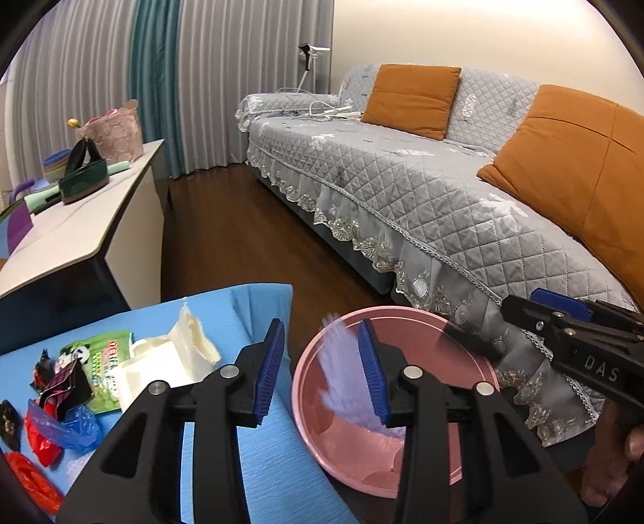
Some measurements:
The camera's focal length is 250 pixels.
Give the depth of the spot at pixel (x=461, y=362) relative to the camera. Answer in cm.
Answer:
~28.7 centimetres
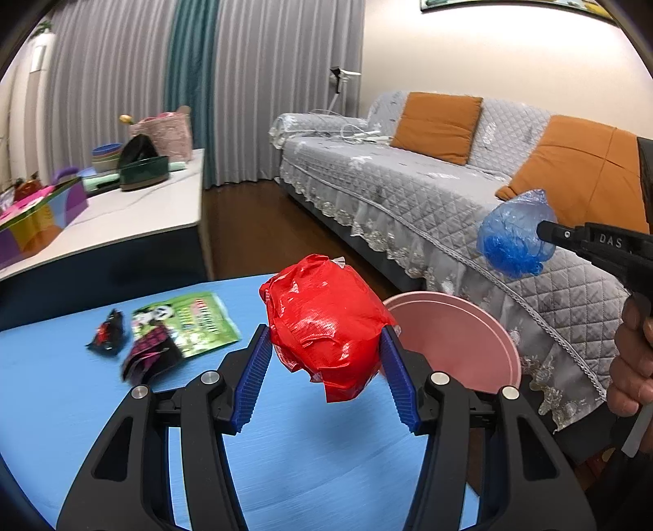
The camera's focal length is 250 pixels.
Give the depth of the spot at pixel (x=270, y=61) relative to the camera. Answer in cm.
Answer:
~152.8 centimetres
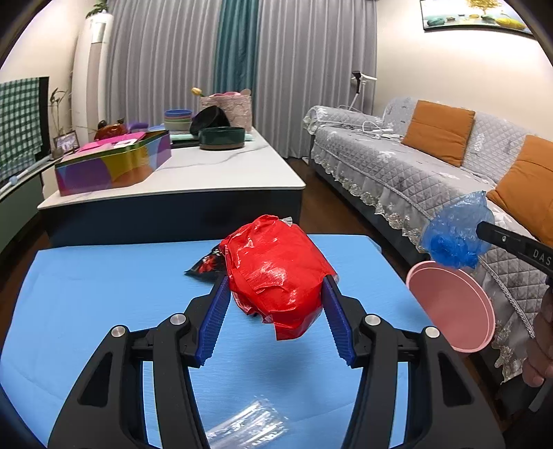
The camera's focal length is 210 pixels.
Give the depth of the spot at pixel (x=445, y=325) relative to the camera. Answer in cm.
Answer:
~37.3 centimetres
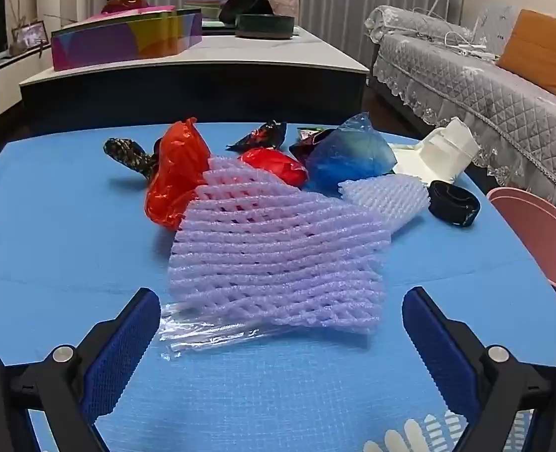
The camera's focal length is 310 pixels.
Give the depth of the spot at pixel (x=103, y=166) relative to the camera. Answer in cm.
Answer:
~33.2 centimetres
